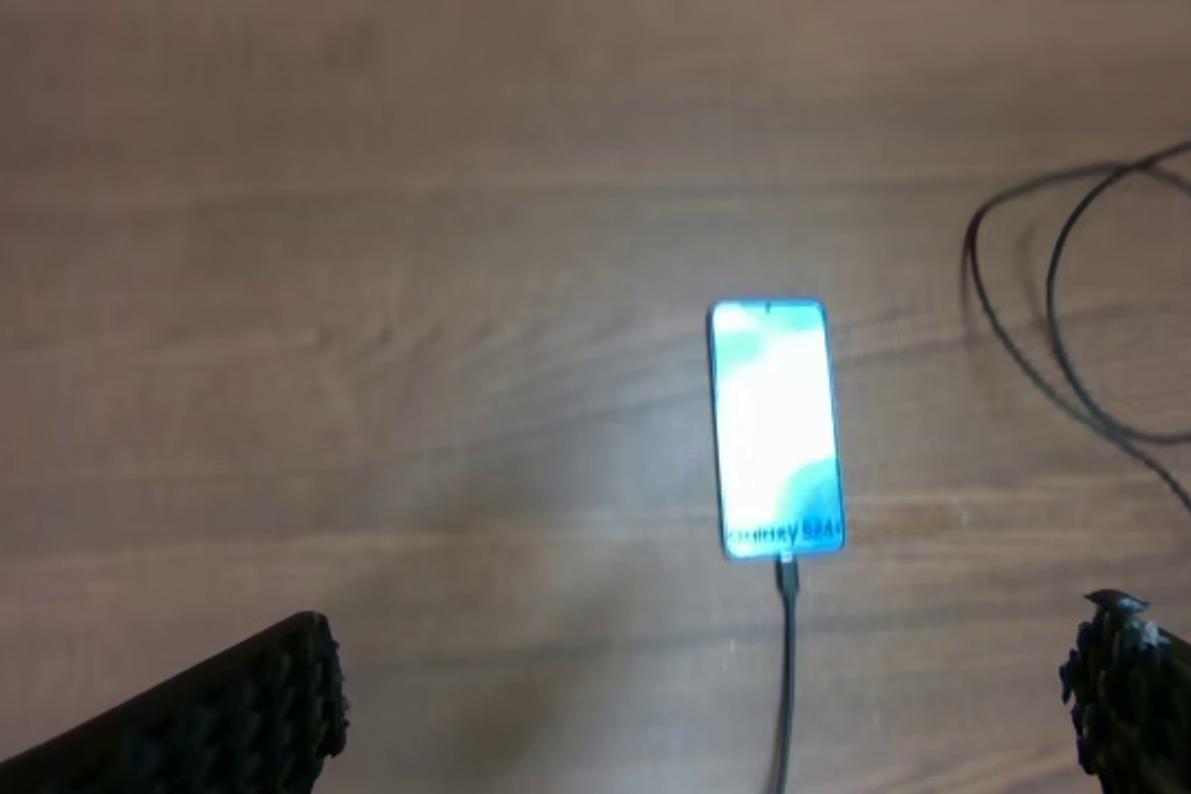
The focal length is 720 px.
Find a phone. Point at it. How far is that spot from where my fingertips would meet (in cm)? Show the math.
Where the fingertips would meet: at (678, 652), depth: about 9.5 cm
Phone: at (768, 345), depth: about 45.2 cm
Forward = object depth - fingertip depth = 45.2 - 9.5 = 35.7 cm
Right of the fingertips: about 5.3 cm
Down from the fingertips: about -6.7 cm
Distance = sqrt(forward^2 + right^2 + down^2) = sqrt(35.7^2 + 5.3^2 + (-6.7)^2) = 36.7 cm
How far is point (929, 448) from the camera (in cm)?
46.4
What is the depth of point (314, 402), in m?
0.417
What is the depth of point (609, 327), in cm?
44.9
